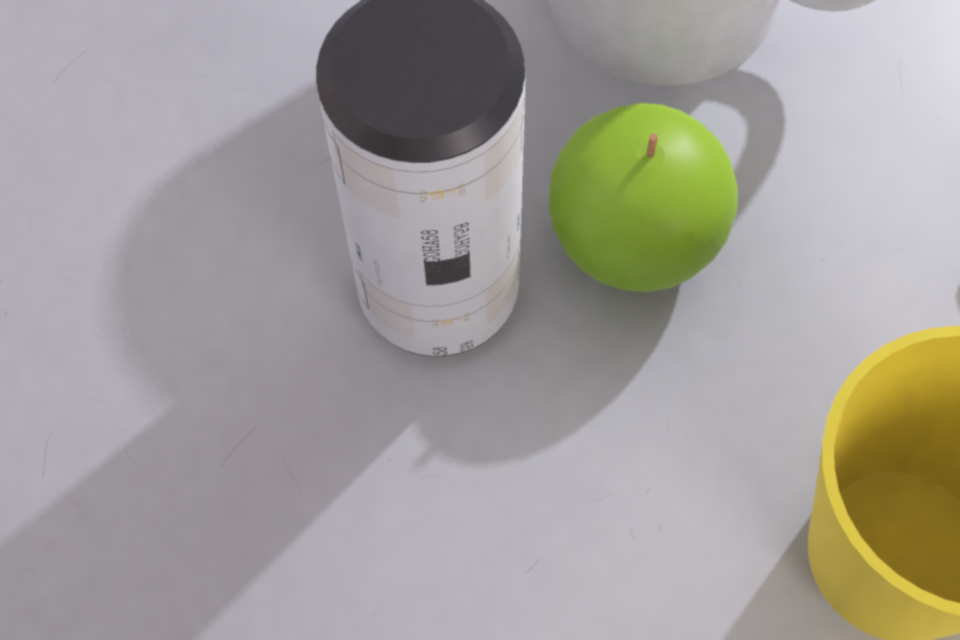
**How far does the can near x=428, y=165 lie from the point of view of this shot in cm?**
37.4

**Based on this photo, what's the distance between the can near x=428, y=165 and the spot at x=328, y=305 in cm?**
13.5

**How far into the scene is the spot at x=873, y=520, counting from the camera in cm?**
46.3

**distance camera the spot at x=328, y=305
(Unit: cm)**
49.9

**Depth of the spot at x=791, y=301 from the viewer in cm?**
49.8

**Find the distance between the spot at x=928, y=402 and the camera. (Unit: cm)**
43.3

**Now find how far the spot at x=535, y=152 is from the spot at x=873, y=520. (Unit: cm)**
16.7

